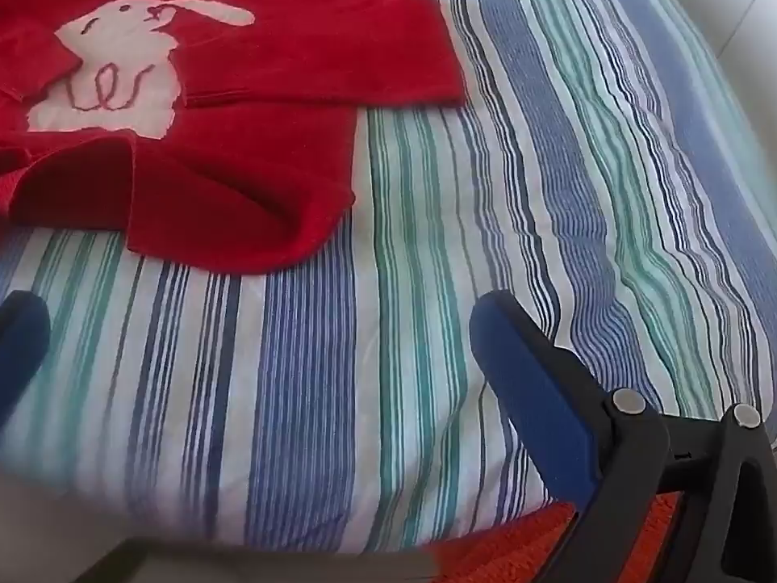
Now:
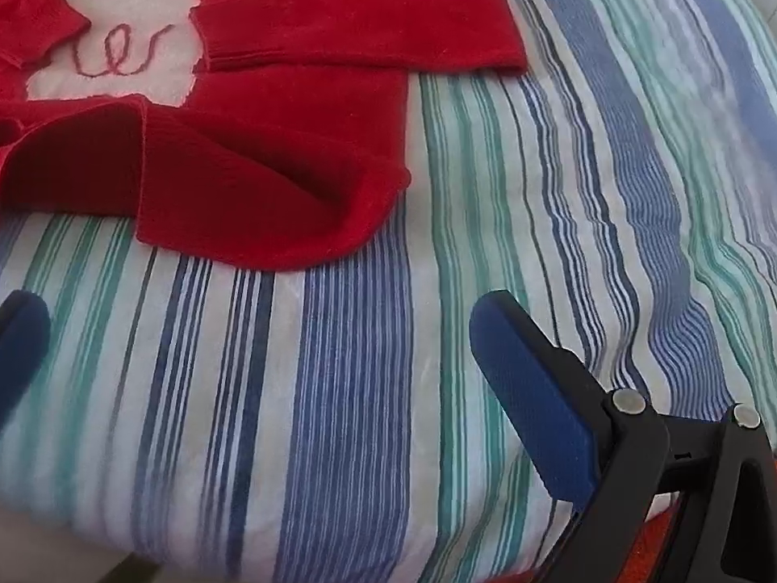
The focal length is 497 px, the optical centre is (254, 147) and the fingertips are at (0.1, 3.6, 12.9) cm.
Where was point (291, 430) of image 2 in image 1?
[256, 405]
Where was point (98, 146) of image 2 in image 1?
[94, 173]
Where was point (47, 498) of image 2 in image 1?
[52, 466]
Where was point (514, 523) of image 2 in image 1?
[449, 488]
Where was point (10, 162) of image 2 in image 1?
[21, 186]
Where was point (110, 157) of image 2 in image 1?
[105, 182]
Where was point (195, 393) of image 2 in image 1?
[176, 375]
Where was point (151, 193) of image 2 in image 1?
[139, 212]
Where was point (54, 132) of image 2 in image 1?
[58, 161]
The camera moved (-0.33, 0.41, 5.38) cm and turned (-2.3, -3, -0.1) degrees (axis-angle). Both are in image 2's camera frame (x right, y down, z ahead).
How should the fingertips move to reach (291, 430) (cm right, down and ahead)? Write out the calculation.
Same point in image 1: (256, 405)
Lens distortion: too large to triangulate
Depth by eye ≈ 19.0 cm
Right of the camera ≈ 1.6 cm
Down from the camera ≈ 12.2 cm
From the fingertips = (right, down, depth) − fingertips = (1.6, 12.2, 19.0) − (0.1, 3.6, 12.9) = (1.5, 8.6, 6.1) cm
Would the fingertips close on that exact spot? no
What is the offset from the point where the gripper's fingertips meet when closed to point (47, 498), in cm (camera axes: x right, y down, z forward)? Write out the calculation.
Same point in image 1: (52, 466)
Lens distortion: too large to triangulate
Depth by eye ≈ 16.9 cm
Right of the camera ≈ -9.4 cm
Down from the camera ≈ 15.9 cm
From the fingertips = (right, down, depth) − fingertips = (-9.4, 15.9, 16.9) − (0.1, 3.6, 12.9) = (-9.5, 12.3, 4.0) cm
Would the fingertips close on that exact spot? no
